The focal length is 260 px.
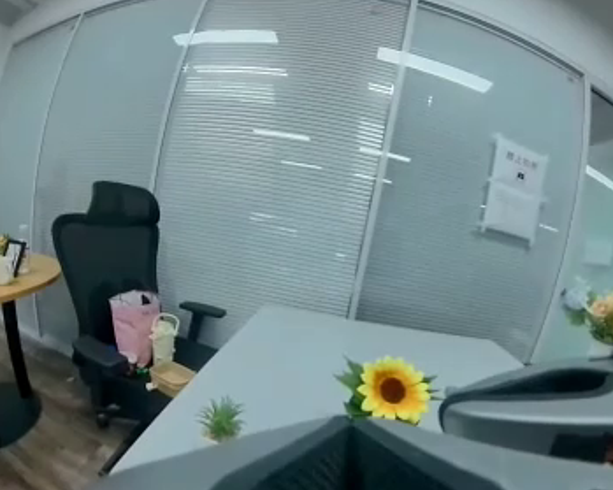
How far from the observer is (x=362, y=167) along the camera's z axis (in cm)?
117.5

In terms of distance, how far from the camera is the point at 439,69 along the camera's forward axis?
110.8cm

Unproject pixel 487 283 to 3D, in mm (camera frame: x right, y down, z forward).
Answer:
(898, 173, 1120)

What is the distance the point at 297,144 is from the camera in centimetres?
120.6

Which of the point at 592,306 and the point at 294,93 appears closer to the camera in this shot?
the point at 592,306

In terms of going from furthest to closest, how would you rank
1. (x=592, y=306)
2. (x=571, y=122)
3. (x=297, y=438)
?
(x=571, y=122) → (x=592, y=306) → (x=297, y=438)

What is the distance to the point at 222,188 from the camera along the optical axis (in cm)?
125.7

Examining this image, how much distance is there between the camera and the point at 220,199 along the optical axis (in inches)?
49.63

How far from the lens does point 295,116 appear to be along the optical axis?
1200mm

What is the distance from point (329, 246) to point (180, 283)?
77.3 cm

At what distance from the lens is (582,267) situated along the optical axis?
1.070 m

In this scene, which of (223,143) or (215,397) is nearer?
(215,397)

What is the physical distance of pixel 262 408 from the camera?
424 mm

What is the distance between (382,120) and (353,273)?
72.3 cm

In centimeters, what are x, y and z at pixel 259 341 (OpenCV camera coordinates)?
(-13.7, 26.3, 70.4)

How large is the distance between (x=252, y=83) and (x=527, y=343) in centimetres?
199.4

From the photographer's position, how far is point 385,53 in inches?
44.73

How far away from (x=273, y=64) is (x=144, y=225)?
953 mm

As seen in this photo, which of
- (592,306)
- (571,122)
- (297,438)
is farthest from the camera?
(571,122)

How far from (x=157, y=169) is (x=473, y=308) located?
68.50 inches

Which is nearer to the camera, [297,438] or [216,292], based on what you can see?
[297,438]

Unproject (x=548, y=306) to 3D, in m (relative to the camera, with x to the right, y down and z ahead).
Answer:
(1.334, 0.303, 1.070)

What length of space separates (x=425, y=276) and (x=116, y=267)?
1.365 m
